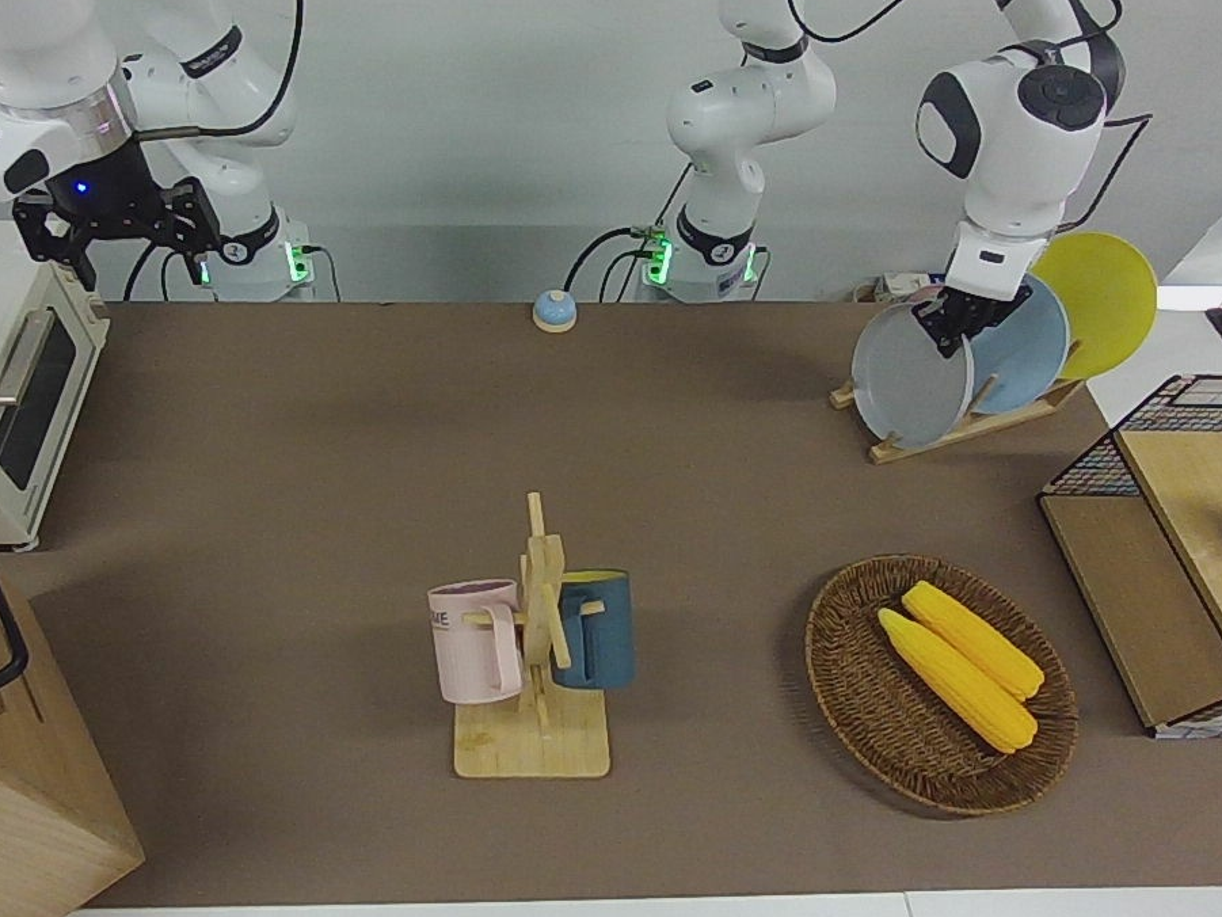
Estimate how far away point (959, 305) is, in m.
0.927
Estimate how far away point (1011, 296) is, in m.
0.812
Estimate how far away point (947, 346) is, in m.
0.998
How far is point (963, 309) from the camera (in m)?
0.931
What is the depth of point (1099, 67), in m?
0.782
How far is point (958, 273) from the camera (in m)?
0.827
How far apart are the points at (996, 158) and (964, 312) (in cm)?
21.4
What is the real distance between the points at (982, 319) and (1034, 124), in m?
0.278
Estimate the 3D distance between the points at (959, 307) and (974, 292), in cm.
10.9
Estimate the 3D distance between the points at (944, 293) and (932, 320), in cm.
3.2
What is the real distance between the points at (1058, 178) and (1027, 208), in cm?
3.9
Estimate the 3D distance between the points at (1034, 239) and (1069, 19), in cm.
21.3
